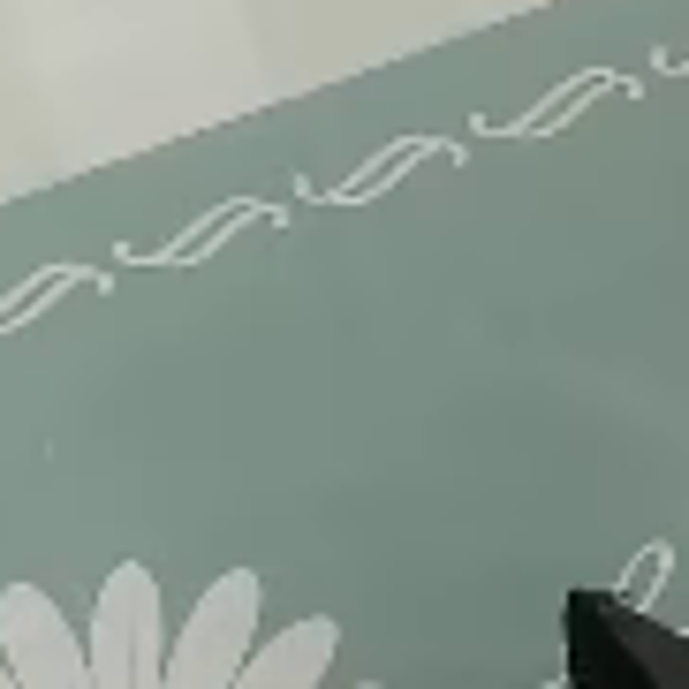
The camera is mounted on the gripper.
Q: How far back from the lens is the spot at (397, 71)?
A: about 32.9 cm
Q: Are the camera and the spot at (140, 170) separated by more than 20 cm?
A: yes
Q: At what distance from the camera does the spot at (541, 132) appear?
A: about 33.7 cm
Q: Depth of the spot at (541, 246) from the viewer?
A: about 34.3 cm
Q: Tell me the distance from the viewpoint to the spot at (397, 3).
A: about 32.6 cm
Q: From the spot at (397, 3), how far is the spot at (397, 71)?
A: about 1.2 cm
Q: Could you work out the distance between the spot at (624, 442) and the spot at (541, 246)?
A: about 4.4 cm
